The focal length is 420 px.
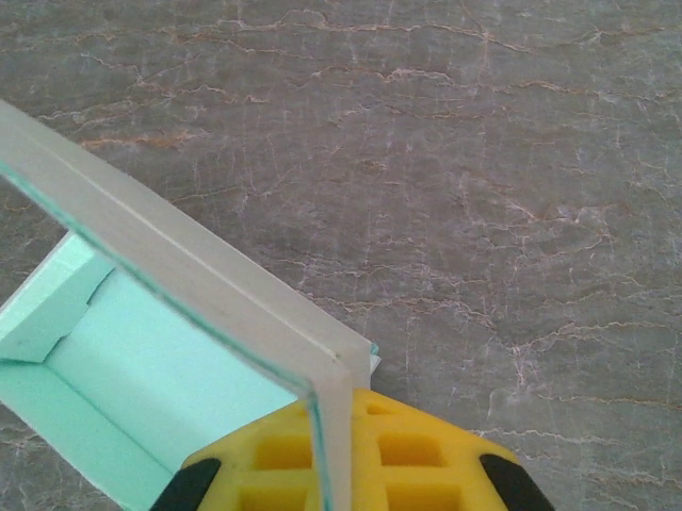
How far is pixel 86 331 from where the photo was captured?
0.209 metres

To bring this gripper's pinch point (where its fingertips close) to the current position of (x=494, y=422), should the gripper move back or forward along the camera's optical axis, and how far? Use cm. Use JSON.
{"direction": "forward", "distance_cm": 10.1}

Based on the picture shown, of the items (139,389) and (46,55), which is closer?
(139,389)

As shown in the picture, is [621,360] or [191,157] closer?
[621,360]

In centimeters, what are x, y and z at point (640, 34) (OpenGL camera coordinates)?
(18.5, 13.6, -25.8)

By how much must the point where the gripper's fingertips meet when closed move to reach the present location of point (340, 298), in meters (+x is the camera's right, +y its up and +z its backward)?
(-0.003, 0.010, -0.128)

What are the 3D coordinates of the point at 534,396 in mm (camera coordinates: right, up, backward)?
(90, -69, -197)

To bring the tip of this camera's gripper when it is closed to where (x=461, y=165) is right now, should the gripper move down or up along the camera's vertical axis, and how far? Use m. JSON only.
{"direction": "up", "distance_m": 0.085}

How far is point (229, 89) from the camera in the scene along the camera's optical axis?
27.5 centimetres

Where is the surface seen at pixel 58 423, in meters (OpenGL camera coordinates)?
(-0.131, -0.078, -0.188)

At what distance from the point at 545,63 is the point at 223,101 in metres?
0.206

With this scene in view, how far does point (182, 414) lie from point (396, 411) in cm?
15.3

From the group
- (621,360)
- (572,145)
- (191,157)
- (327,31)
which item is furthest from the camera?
(327,31)

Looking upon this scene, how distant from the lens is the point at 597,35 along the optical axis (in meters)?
0.261

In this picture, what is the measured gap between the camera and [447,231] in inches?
8.97

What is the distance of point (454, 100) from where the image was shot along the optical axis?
0.255 meters

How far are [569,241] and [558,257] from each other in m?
0.011

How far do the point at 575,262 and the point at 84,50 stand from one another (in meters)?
0.355

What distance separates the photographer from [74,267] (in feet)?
0.635

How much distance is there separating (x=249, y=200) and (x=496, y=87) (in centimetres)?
16.6

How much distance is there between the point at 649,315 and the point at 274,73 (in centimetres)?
25.8

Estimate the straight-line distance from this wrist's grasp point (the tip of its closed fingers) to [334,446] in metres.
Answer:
0.027

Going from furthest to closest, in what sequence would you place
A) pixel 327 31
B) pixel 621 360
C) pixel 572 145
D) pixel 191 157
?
pixel 327 31
pixel 191 157
pixel 572 145
pixel 621 360

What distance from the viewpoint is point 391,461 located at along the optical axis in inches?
2.87

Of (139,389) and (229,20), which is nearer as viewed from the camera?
(139,389)

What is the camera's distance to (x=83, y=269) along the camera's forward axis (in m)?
0.197

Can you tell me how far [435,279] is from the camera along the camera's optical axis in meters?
0.220
